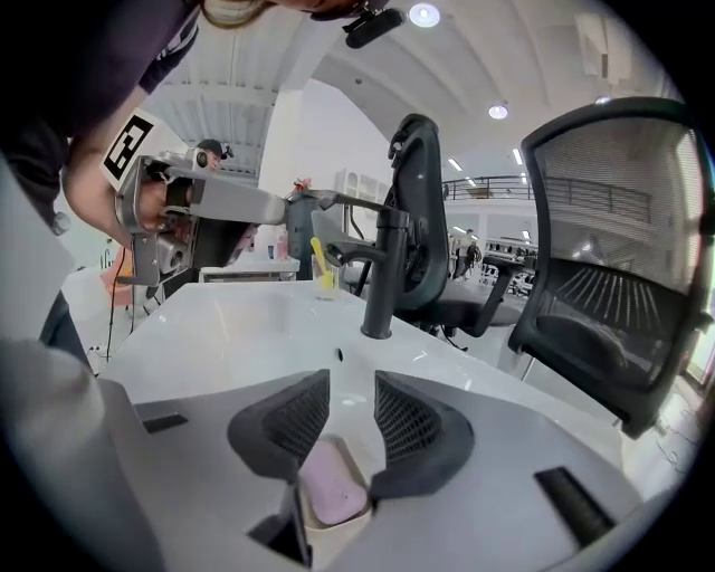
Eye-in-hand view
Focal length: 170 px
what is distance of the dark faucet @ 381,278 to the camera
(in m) About 0.22 meters
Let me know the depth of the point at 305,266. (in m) About 1.31 meters
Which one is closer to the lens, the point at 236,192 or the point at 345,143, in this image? The point at 236,192
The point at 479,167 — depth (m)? About 3.63 meters
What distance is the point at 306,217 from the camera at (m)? About 1.26 meters
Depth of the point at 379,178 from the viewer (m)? About 2.82 meters
